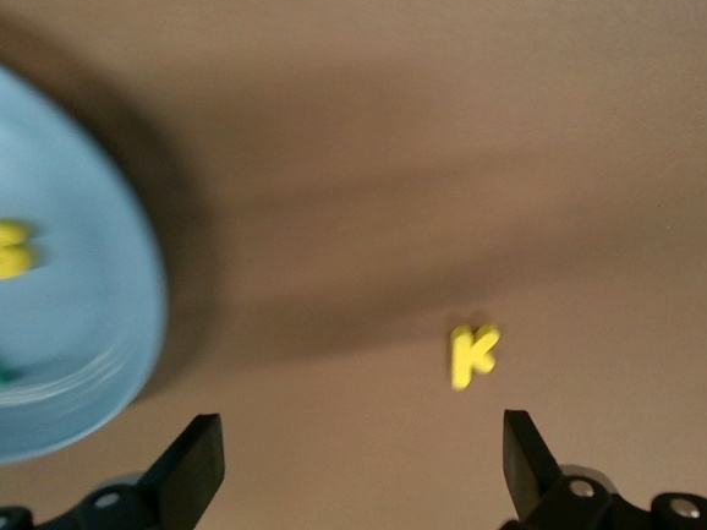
> Give the two-axis move, ignoring depth, that centers the gripper on the blue plate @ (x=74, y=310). Round it. Don't use digits.
left five inches and up one inch
> What's the forward offset of the blue plate from the fingertips along the tool axis? Round it. Don't use digits.
two inches
